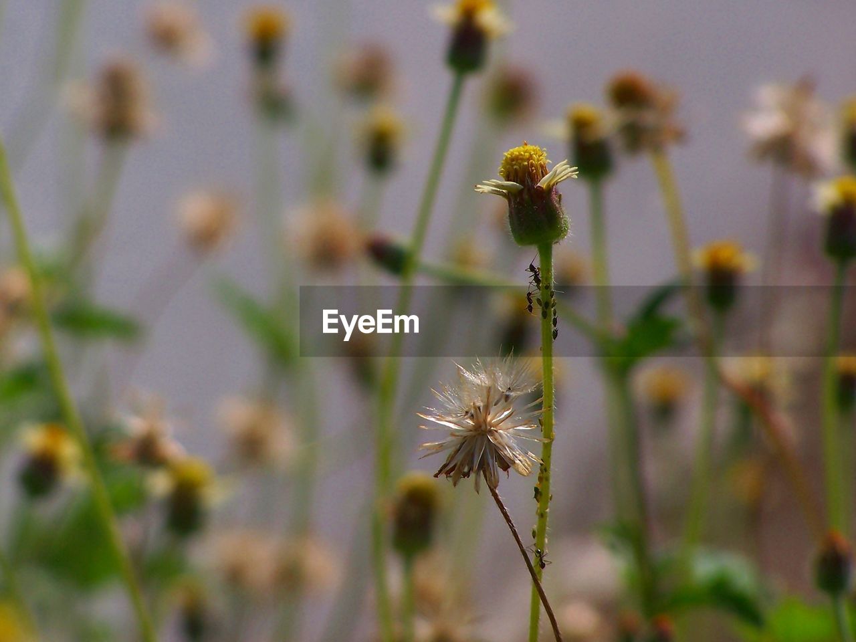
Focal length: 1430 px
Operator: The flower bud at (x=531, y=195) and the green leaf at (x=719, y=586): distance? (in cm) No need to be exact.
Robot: around 10 cm
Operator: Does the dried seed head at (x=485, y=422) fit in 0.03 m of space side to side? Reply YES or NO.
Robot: YES
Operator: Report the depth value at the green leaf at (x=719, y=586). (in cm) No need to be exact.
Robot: around 23 cm
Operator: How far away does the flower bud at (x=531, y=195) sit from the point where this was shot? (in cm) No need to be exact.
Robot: around 16 cm
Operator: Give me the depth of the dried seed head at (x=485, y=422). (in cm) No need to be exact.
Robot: around 16 cm
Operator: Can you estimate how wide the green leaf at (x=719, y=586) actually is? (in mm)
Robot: around 10 mm
